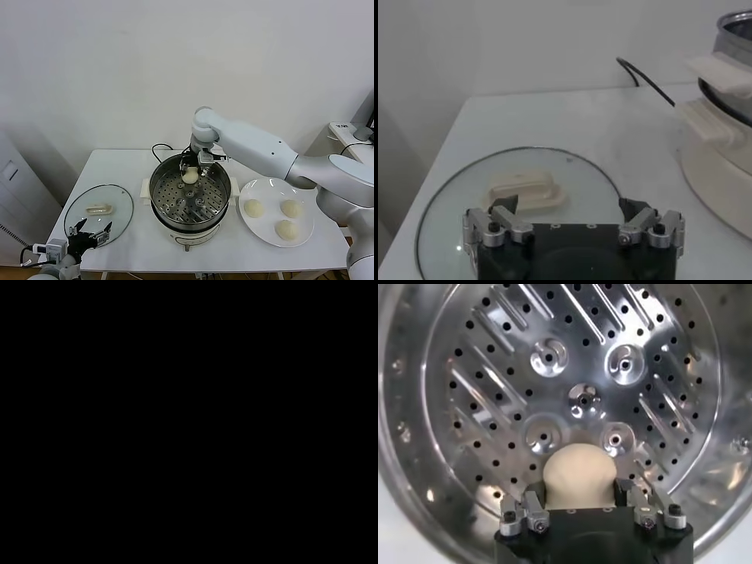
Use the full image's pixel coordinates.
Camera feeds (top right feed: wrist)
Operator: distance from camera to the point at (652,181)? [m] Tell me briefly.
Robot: From the lens, the point at (652,181) is about 0.400 m away.
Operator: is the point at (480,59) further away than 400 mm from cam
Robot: Yep
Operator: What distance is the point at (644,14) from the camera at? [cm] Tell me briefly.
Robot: Relative to the camera, the point at (644,14) sits at a depth of 56.9 cm.
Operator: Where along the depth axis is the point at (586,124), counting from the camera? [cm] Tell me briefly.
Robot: From the viewpoint of this photo, the point at (586,124) is 52.9 cm away.
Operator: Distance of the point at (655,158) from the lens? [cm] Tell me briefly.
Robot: In camera coordinates, the point at (655,158) has a depth of 44.3 cm.
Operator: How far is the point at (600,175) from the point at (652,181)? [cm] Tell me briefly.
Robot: The estimated distance from the point at (652,181) to the point at (600,175) is 8.2 cm.
